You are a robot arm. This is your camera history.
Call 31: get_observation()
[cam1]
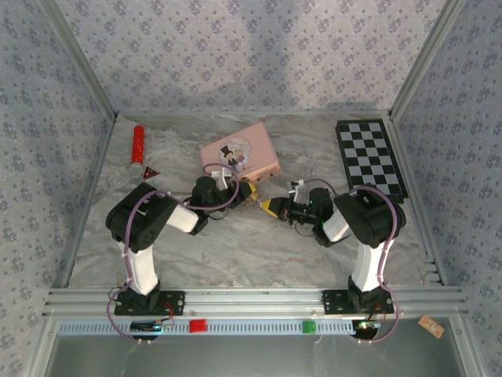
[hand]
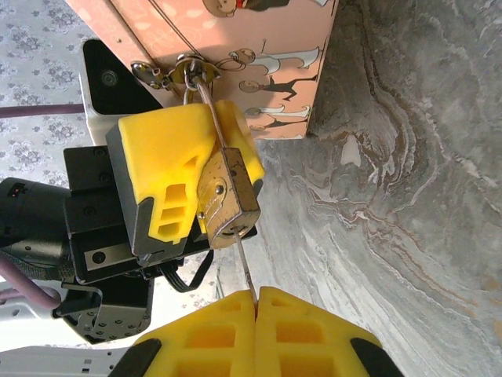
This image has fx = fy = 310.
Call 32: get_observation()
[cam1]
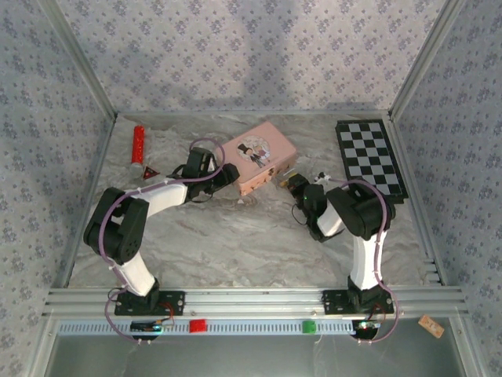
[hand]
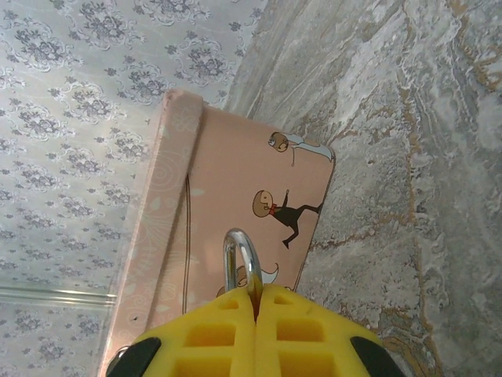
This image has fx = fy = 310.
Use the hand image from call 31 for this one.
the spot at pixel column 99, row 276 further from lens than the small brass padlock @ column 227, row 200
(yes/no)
Yes
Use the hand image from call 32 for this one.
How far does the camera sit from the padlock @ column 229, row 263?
Around 0.112 meters
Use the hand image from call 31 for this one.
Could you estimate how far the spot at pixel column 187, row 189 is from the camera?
Around 0.117 meters
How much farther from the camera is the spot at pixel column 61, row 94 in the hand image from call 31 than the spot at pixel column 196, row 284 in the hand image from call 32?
0.510 meters
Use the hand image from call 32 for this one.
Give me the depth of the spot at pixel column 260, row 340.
Around 0.064 meters
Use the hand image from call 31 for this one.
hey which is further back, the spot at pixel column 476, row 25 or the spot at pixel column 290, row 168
The spot at pixel column 290, row 168
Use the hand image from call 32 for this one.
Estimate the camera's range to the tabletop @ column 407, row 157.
Around 0.115 meters
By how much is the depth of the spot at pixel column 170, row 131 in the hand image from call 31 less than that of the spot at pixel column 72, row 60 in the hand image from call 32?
0.278 meters
